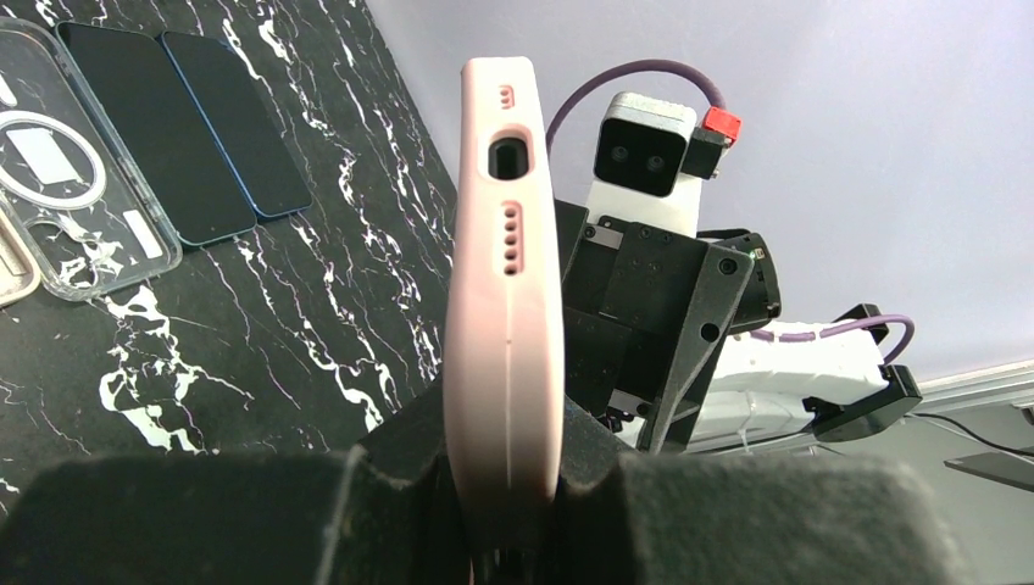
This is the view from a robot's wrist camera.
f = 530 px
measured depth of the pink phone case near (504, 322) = 7 centimeters
